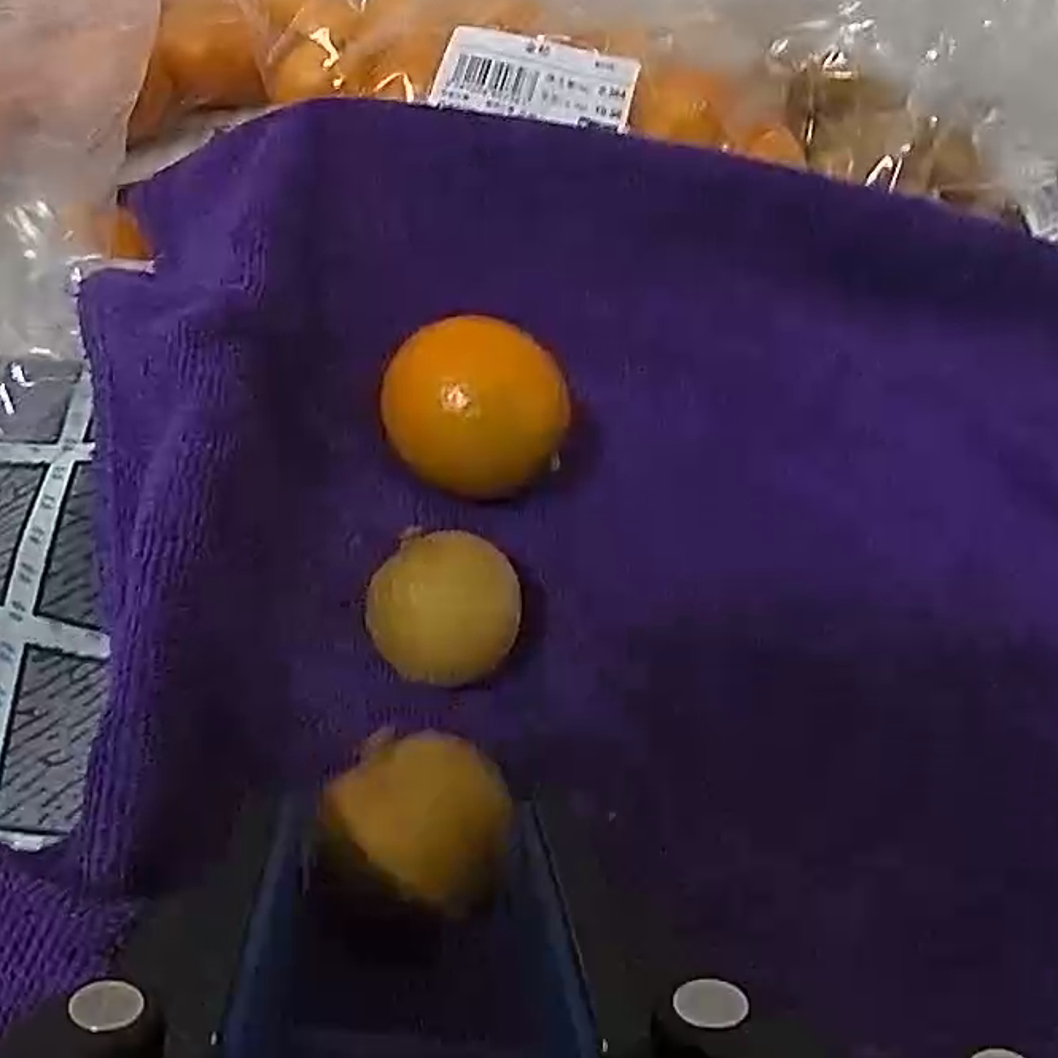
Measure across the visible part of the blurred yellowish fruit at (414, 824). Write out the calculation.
Physical size ≈ 2.2 cm
Endpoints: (375, 879), (472, 744)
Size in the image = sqrt((472 - 375)^2 + (879 - 744)^2) = 166 px
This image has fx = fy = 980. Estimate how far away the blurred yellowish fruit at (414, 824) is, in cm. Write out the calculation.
Distance from the camera = focal length * physical size / size in the image = 980 * 2.2 / 166 = 13.0 cm
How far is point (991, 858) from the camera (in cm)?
15.0
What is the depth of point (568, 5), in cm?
26.7
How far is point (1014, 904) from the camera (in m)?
0.144
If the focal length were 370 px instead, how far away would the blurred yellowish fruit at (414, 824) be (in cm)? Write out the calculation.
Distance from the camera = focal length * physical size / size in the image = 370 * 2.2 / 166 = 4.9 cm
